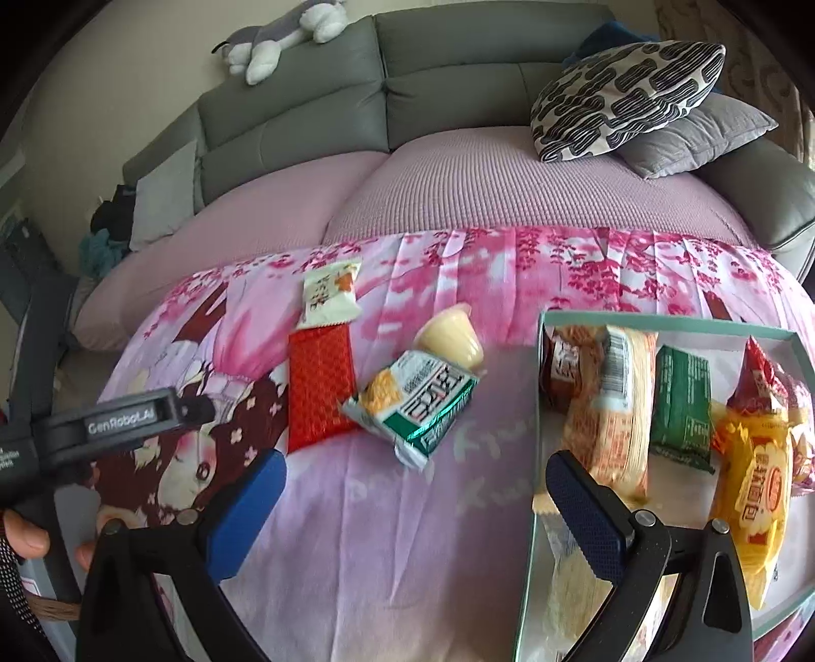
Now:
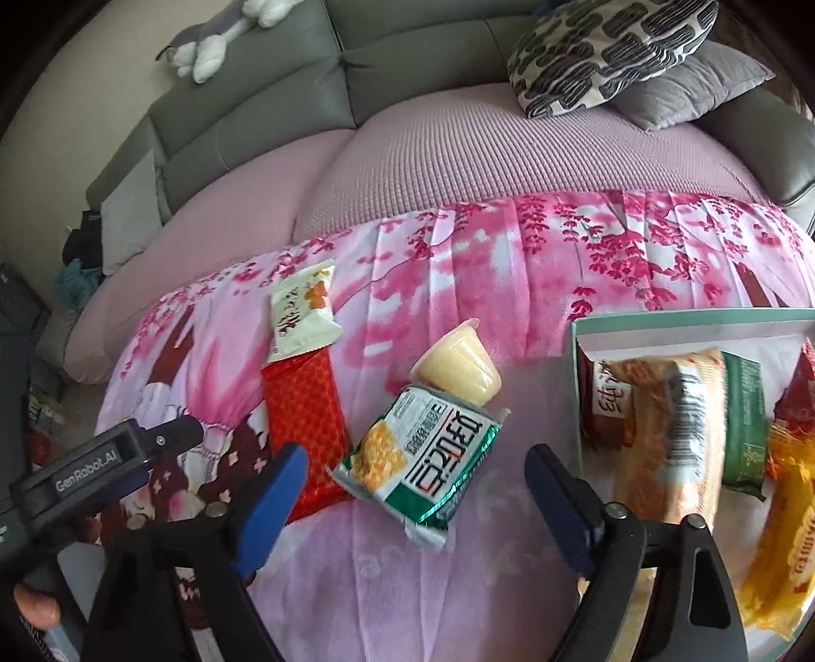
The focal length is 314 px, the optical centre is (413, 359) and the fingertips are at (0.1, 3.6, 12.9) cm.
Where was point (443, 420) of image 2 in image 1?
[434, 371]
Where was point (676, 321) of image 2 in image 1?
[633, 322]
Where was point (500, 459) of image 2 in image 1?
[476, 412]
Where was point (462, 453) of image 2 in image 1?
[446, 395]
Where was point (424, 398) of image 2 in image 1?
[422, 356]
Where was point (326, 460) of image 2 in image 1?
[336, 402]
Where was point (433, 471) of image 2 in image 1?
[423, 405]
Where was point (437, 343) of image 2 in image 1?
[436, 319]
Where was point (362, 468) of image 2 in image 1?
[368, 399]
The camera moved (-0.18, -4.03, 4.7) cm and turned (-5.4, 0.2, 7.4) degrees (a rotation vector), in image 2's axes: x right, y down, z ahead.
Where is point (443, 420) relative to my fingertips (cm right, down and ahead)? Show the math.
In image 1: (434, 371)
Lens distortion: small
Without the rotation = (434, 371) rotated by (5.4, -0.2, -7.4) degrees = (432, 339)
Disparity in y = 339 − 420 = -81 px
Pixels from centre = 339 − 359 = -20 px
Depth = (focal length × move down − pixels from centre × move ahead) ÷ disparity = (314 × (-4.03) − (-20) × 4.7) ÷ (-81) = (-1265.42 − (-94)) ÷ (-81) = -1171.42 ÷ (-81) = 14.5 cm
Right of the camera = (x − centre x) × depth ÷ focal length = (443 − 413) × 14.5 ÷ 314 = 1.4 cm
Down from the camera = (y − centre y) × depth ÷ focal length = (420 − 359) × 14.5 ÷ 314 = 2.8 cm
Offset = (right, down, depth) − fingertips = (1.4, 2.8, 14.5) − (0.1, 3.6, 12.9) = (1.3, -0.8, 1.6) cm
Between the fingers? no
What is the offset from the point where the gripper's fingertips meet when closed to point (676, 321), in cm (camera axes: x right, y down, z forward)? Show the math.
In image 1: (633, 322)
Lens distortion: too large to triangulate
Depth ≈ 13.0 cm
Right of the camera ≈ 14.8 cm
Down from the camera ≈ -2.2 cm
Offset = (right, down, depth) − fingertips = (14.8, -2.2, 13.0) − (0.1, 3.6, 12.9) = (14.7, -5.8, 0.1) cm
Between the fingers? no
